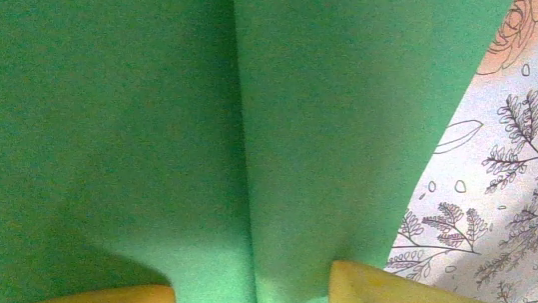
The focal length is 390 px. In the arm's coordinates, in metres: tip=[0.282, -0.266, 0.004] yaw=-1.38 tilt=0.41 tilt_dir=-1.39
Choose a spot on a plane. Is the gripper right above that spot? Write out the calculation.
Plane: at (329, 81)
Spot straight below the gripper: (240, 283)
Offset right in the image ≈ 0.019 m
Offset up in the image ≈ 0.048 m
Image right, in the arm's axes = (cos(yaw), sin(yaw)) = (cos(-1.38), sin(-1.38)) = (0.190, -0.982)
Image up, in the arm's axes = (-sin(yaw), cos(yaw)) = (0.982, 0.190)
Move = offset right · image right + offset up · image up = 0.019 · (0.190, -0.982) + 0.048 · (0.982, 0.190) = (0.051, -0.010) m
Target = tip + move = (0.282, -0.266) + (0.051, -0.010) = (0.333, -0.276) m
Length of the move = √(0.051² + (-0.010)²) = 0.052 m
Lined up (within 0.02 m)? 0.052 ≥ 0.02, so no
